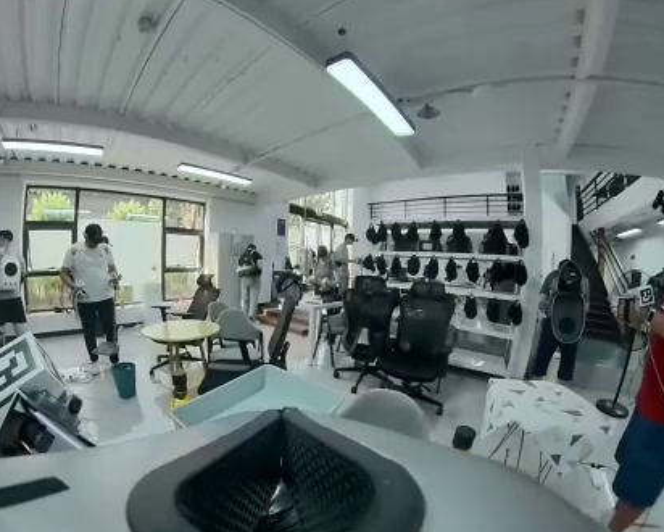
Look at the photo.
* **the surface at (155,139) z distance from camera:** 2.26 metres
* **which nearer the surface at (395,249) or the surface at (476,397):** the surface at (476,397)
* **depth of the surface at (279,353):** 1.38 metres
* **front-most of the surface at (168,205), the surface at (112,428):** the surface at (112,428)
* **the surface at (476,397) to the surface at (112,428) dist:** 3.41 metres
